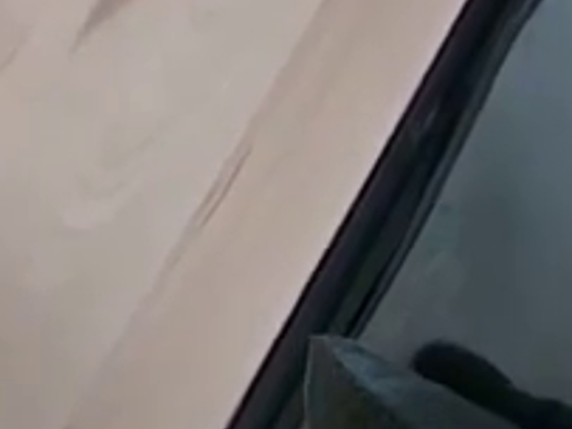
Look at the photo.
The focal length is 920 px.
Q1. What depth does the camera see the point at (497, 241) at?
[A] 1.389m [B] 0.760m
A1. A

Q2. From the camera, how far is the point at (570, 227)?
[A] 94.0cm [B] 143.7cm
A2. B

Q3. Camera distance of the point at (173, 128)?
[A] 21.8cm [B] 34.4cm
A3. B

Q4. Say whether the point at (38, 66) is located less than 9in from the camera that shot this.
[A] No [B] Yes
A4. A

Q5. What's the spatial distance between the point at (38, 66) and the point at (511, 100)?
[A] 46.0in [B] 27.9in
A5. A

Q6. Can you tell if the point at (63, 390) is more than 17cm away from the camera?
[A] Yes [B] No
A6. A

